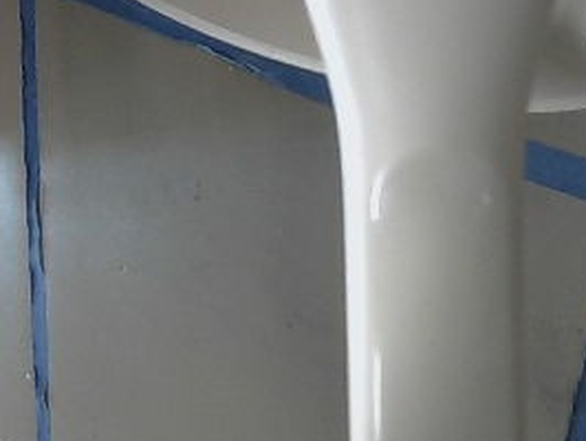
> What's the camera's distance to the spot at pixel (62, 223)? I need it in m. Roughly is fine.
0.40
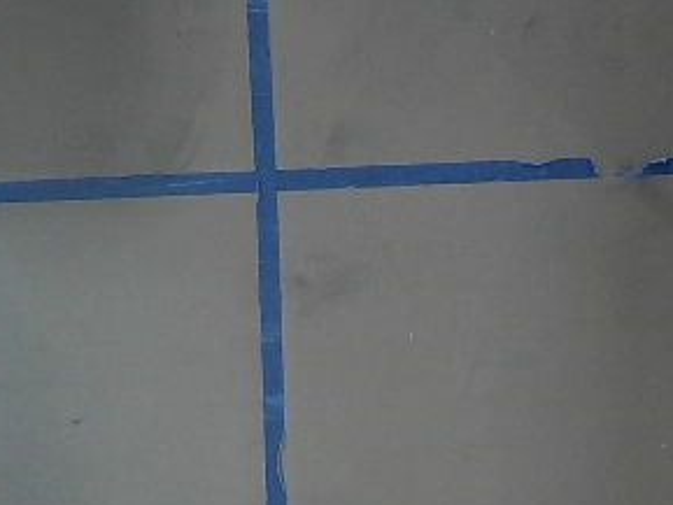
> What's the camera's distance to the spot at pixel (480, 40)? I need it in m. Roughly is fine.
0.50
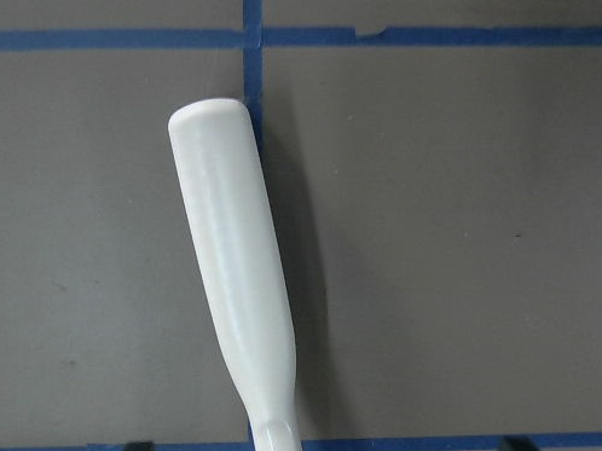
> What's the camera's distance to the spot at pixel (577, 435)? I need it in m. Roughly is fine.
0.35
